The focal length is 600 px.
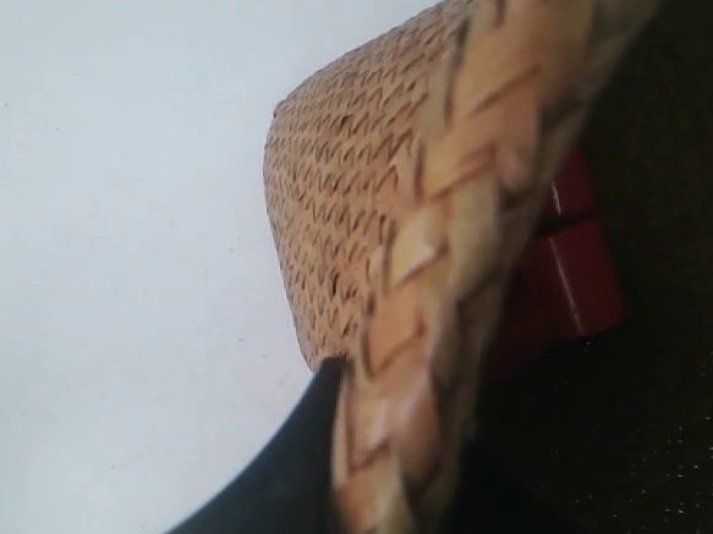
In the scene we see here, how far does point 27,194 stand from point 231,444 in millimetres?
207

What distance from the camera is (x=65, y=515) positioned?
0.34 meters

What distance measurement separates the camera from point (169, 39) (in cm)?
42.3

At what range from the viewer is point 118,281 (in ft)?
1.24

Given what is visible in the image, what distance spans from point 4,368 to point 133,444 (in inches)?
3.53

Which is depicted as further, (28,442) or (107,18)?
(107,18)

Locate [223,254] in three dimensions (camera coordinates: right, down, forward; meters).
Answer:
(-0.085, -0.008, 0.384)

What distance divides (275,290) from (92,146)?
15.8 cm

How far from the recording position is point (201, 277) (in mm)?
379

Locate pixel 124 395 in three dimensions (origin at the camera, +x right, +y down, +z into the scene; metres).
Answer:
(-0.136, 0.075, 0.359)

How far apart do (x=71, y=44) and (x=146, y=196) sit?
0.13 meters

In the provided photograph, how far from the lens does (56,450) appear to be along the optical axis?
1.147ft

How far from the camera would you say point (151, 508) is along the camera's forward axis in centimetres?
34.4

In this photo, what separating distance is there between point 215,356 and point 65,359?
0.09m

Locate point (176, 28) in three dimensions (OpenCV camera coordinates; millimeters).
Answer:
(-128, -170, 425)

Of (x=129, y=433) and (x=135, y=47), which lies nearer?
(x=129, y=433)

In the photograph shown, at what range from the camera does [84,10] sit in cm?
42.7

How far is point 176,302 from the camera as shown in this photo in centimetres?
37.5

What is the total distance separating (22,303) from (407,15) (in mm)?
322

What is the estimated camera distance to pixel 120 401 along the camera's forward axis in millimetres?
358
